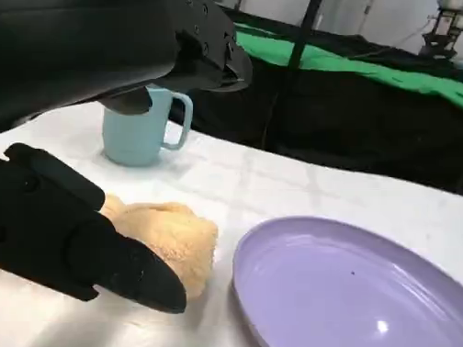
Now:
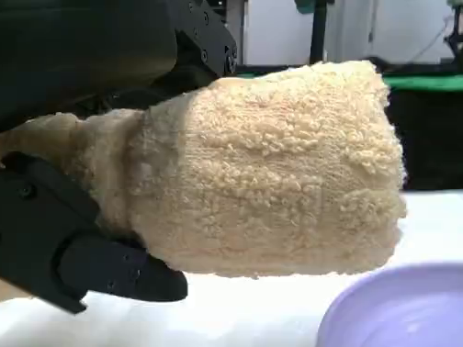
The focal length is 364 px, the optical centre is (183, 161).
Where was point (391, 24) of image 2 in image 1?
[388, 3]
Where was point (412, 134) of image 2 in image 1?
[363, 119]
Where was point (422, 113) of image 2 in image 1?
[375, 103]
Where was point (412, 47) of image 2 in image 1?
[400, 31]
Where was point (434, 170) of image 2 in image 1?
[372, 151]
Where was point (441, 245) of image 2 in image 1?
[337, 209]
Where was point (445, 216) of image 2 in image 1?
[350, 191]
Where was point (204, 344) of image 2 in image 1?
hidden
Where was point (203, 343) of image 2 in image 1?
hidden
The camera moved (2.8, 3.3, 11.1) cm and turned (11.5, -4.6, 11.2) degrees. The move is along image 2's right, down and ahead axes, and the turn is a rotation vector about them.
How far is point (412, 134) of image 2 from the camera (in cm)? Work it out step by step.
Match in image 1: (363, 119)
Lens distortion: small
With the camera's turn undone = (363, 119) rotated by (-11.5, 4.6, -11.2) degrees = (393, 153)
Parallax in x = 393 - 412 = -19 px
Pixels from centre = 393 - 183 = 210 px
Depth = (focal length * move right - pixels from centre * move ahead) / parallax = (364 * 2.8 - 210 * 11.1) / (-19) = (1019.2 - 2331) / (-19) = -1311.8 / (-19) = 69.0 cm
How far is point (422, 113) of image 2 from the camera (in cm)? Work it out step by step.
Match in image 1: (375, 103)
Lens distortion: small
With the camera's turn undone = (375, 103) rotated by (-11.5, 4.6, -11.2) degrees = (401, 135)
Parallax in y = 135 - 113 = 22 px
Pixels from centre = 135 - 161 = -26 px
Depth = (focal length * move down - pixels from centre * move ahead) / parallax = (364 * 3.3 - (-26) * 11.1) / 22 = (1201.2 - (-288.6)) / 22 = 1489.8 / 22 = 67.7 cm
